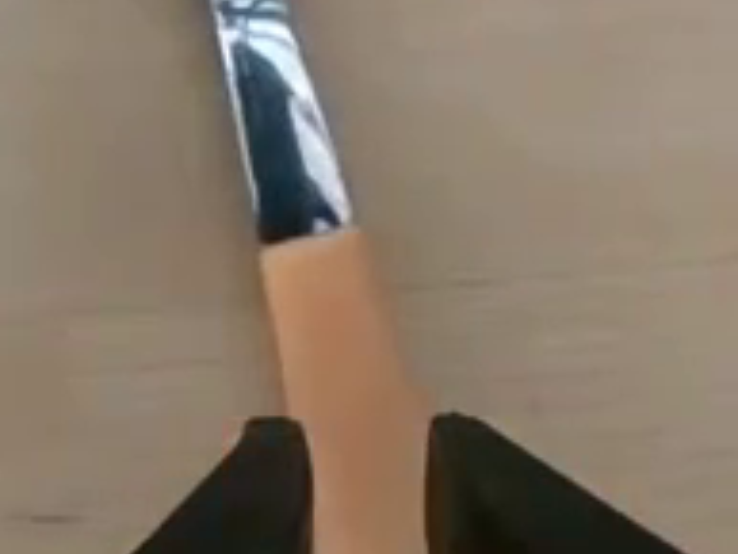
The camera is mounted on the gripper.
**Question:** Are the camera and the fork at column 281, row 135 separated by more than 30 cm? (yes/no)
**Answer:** no

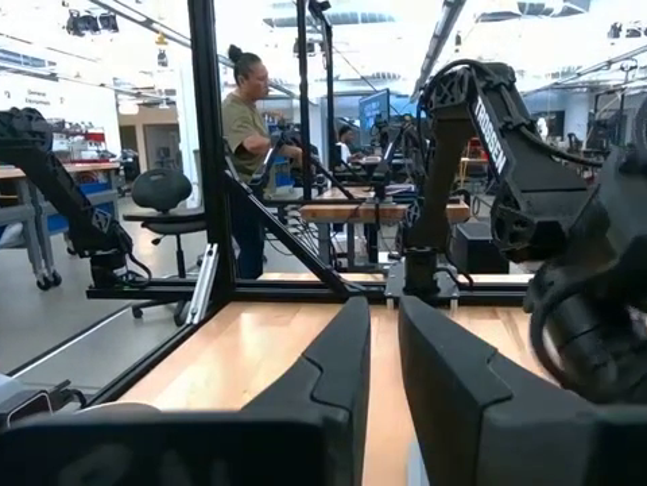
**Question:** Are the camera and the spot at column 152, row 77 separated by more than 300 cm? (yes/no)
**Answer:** yes

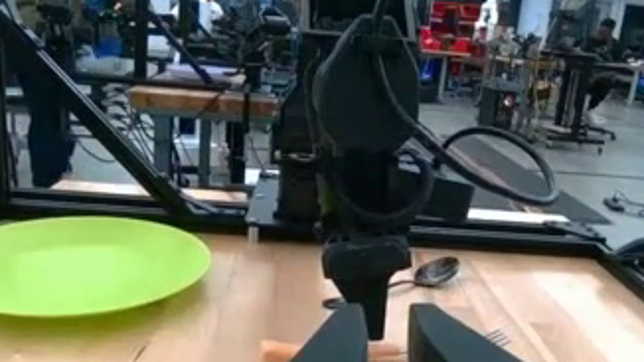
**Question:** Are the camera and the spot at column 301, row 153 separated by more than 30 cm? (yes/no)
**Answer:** yes

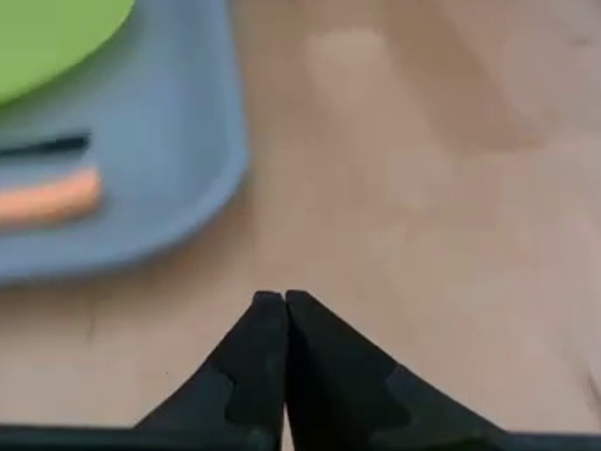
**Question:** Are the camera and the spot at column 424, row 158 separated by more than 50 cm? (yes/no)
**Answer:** no

